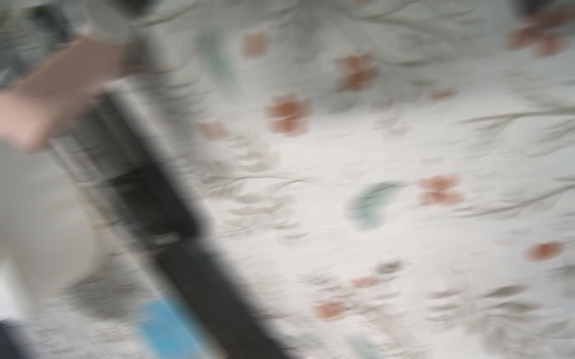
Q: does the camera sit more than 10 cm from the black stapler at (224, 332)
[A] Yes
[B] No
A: [A]
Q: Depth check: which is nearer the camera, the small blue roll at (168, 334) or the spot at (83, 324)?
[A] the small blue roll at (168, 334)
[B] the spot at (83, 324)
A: [A]
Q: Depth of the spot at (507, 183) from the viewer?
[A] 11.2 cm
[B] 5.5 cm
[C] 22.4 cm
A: [A]
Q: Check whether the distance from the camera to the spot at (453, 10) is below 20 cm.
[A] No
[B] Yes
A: [B]
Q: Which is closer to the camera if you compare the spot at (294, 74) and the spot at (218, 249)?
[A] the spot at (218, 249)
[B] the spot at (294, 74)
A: [B]
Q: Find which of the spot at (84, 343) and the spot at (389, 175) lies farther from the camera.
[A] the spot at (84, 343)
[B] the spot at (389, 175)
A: [A]
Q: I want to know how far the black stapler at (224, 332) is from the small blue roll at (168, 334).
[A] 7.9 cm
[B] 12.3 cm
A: [A]
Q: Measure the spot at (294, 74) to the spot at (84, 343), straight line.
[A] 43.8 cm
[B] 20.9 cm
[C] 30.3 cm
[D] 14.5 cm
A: [A]
